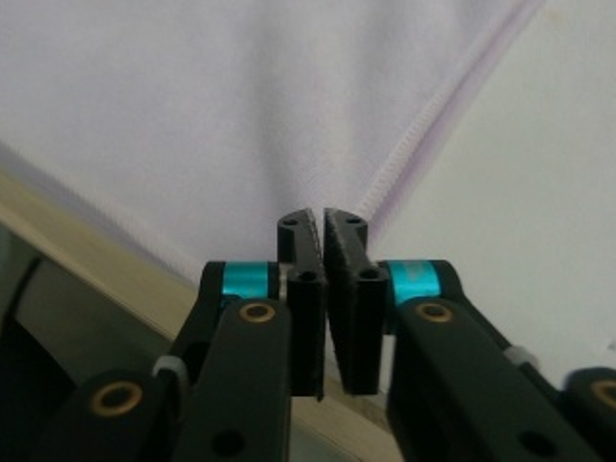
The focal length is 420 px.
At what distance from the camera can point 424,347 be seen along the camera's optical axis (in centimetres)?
6.1

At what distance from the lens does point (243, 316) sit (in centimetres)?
6.7

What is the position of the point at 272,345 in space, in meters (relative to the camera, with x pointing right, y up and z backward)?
(-0.005, -0.016, -0.060)

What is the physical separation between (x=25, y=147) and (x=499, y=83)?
208mm

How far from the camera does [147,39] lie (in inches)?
8.33

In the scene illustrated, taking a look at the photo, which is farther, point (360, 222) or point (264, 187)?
point (264, 187)

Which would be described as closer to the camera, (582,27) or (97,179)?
(97,179)

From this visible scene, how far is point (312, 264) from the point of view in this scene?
3.33 inches

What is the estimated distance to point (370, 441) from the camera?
0.119 metres

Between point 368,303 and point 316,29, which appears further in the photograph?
point 316,29

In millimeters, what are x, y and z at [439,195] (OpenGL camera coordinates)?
(47, 13, -153)

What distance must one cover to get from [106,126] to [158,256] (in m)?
0.074

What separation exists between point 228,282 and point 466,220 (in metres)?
0.097

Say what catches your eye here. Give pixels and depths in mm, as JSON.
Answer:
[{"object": "towel", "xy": [154, 97], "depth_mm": 188}]

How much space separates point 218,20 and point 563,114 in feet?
0.548

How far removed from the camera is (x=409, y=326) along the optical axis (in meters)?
0.066

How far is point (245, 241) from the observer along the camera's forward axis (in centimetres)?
15.1

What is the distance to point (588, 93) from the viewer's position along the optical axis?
177mm
